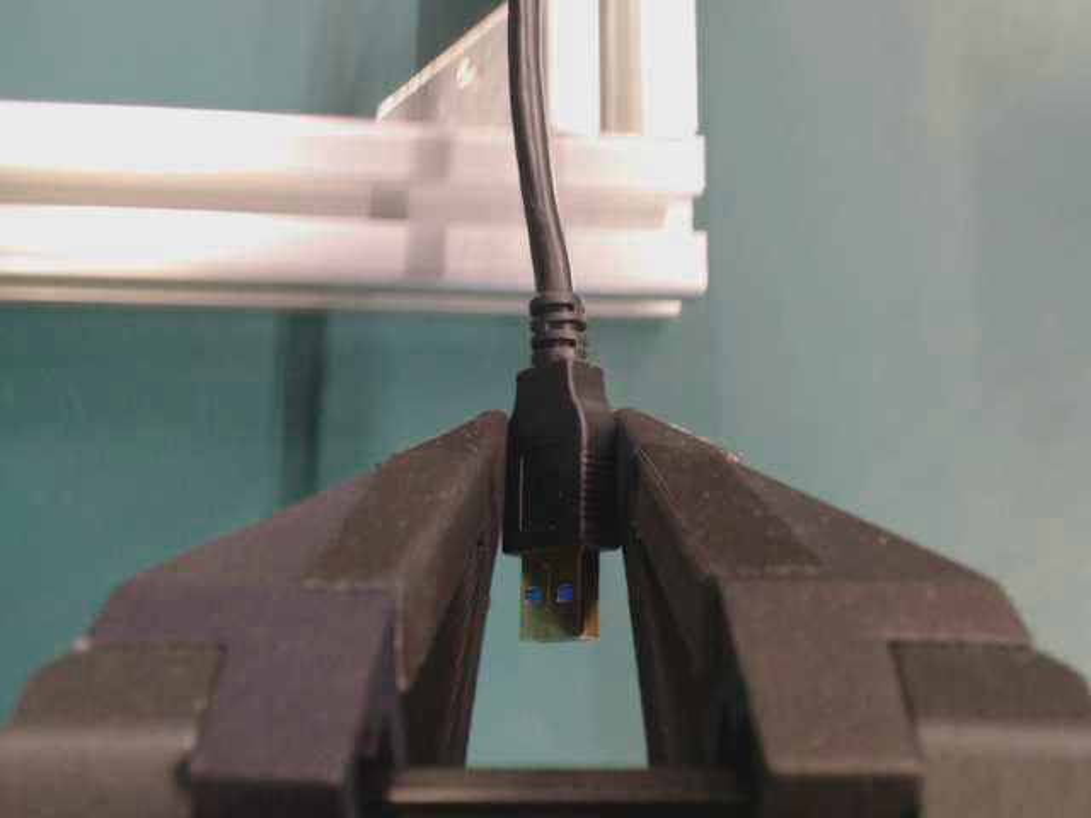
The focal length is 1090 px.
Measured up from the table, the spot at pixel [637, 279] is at 0.031 metres.
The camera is 0.213 metres above the table.
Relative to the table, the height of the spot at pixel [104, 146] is 0.028 metres.
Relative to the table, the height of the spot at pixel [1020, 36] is 0.000 metres.
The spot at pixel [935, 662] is 0.155 metres above the table.
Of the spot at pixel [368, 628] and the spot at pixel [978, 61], the spot at pixel [368, 628] is higher.
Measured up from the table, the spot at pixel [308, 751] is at 0.156 metres.
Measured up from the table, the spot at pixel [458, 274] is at 0.029 metres.
